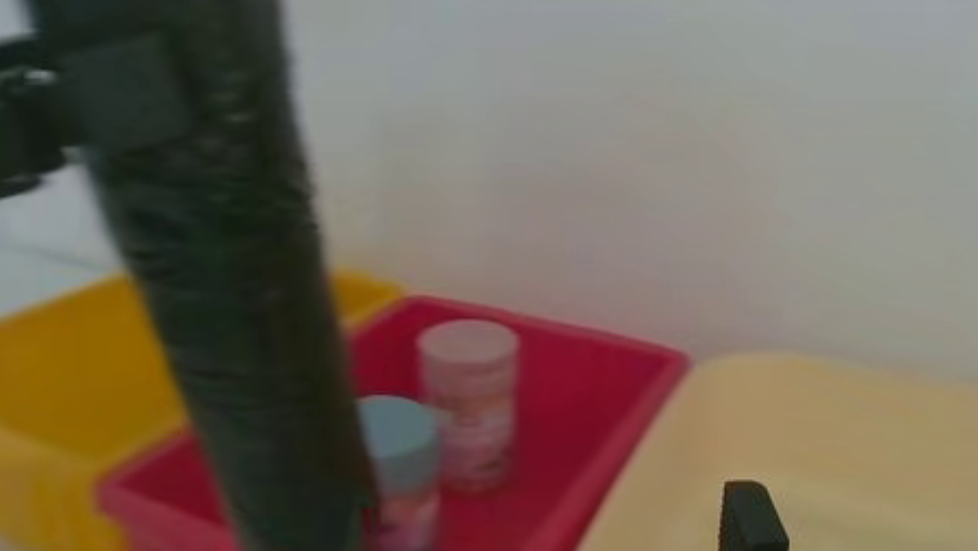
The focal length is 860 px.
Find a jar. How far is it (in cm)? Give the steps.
Pixel: (469, 356)
Endpoints: (469, 319), (469, 491)
Apparent size = 491 - 319 = 172 px
Physical size ≈ 8.7 cm
Distance = focal length · physical size / apparent size = 860 · 8.7 / 172 = 43.5 cm
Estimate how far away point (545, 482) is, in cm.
45.3
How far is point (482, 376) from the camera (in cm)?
41.0
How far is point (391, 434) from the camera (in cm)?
34.4
